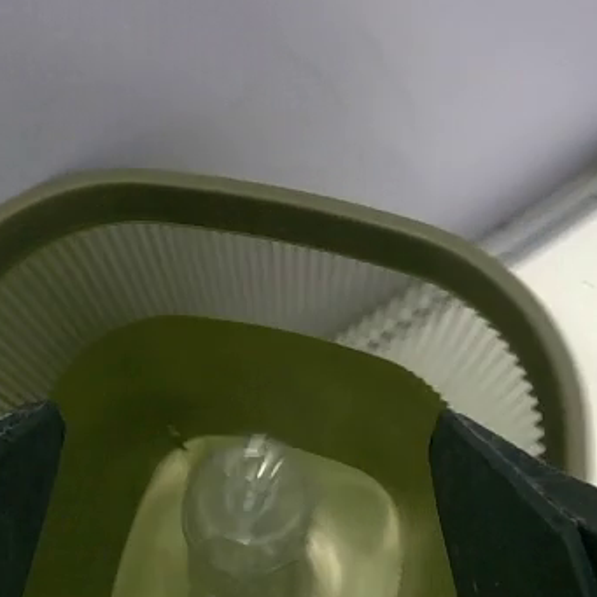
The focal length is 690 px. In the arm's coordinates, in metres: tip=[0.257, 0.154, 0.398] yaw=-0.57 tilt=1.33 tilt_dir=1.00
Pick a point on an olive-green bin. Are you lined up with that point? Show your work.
Olive-green bin: pixel (188, 310)
Spot straight below the gripper: (272, 593)
Error right in the picture ≈ -0.042 m
Error up in the picture ≈ 0.124 m
Picture right, in the arm's axes = (cos(yaw), sin(yaw)) = (cos(-0.57), sin(-0.57)) = (0.842, -0.540)
Picture up, in the arm's axes = (-sin(yaw), cos(yaw)) = (0.540, 0.842)
Move = error right × picture right + error up × picture up = -0.042 × (0.842, -0.540) + 0.124 × (0.540, 0.842) = (0.032, 0.127) m
Goal = tip + move = (0.257, 0.154) + (0.032, 0.127) = (0.289, 0.281) m
Length of the move = √(0.032² + 0.127²) = 0.131 m
Lined up (within 0.02 m)? 0.131 ≥ 0.02, so no
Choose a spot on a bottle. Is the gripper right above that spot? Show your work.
Bottle: pixel (249, 494)
Spot straight below the gripper: (272, 593)
Error right in the picture ≈ -0.015 m
Error up in the picture ≈ 0.059 m
Picture right, in the arm's axes = (cos(yaw), sin(yaw)) = (cos(-0.57), sin(-0.57)) = (0.842, -0.540)
Picture up, in the arm's axes = (-sin(yaw), cos(yaw)) = (0.540, 0.842)
Move = error right × picture right + error up × picture up = -0.015 × (0.842, -0.540) + 0.059 × (0.540, 0.842) = (0.019, 0.058) m
Goal = tip + move = (0.257, 0.154) + (0.019, 0.058) = (0.276, 0.212) m
Length of the move = √(0.019² + 0.058²) = 0.061 m
Lined up (within 0.02 m)? 0.061 ≥ 0.02, so no
